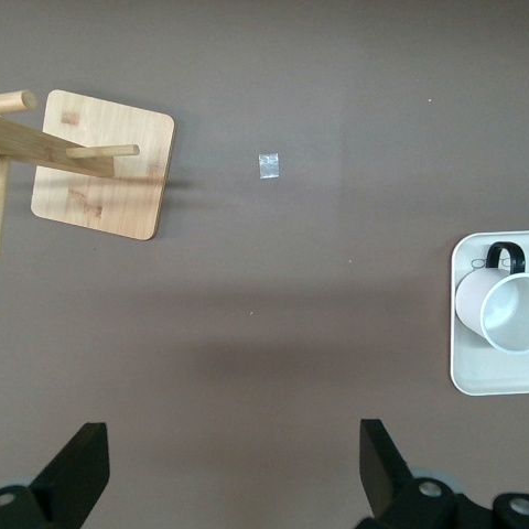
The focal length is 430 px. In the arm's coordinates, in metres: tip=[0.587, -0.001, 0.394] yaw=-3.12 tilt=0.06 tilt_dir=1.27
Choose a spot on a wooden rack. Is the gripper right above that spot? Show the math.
Wooden rack: pixel (100, 165)
Going straight down, the gripper lands at: (261, 271)
Gap right in the image ≈ -0.182 m
Gap up in the image ≈ 0.135 m
Image right, in the arm's axes = (cos(yaw), sin(yaw)) = (cos(-3.12), sin(-3.12)) = (-1.000, -0.022)
Image up, in the arm's axes = (-sin(yaw), cos(yaw)) = (0.022, -1.000)
Move = gap right × image right + gap up × image up = -0.182 × (-1.000, -0.022) + 0.135 × (0.022, -1.000) = (0.185, -0.131) m
New position = tip + move = (0.587, -0.001) + (0.185, -0.131) = (0.772, -0.132) m
Length of the move = √(0.185² + (-0.131)²) = 0.227 m
Lined up (within 0.02 m)? 0.227 ≥ 0.02, so no
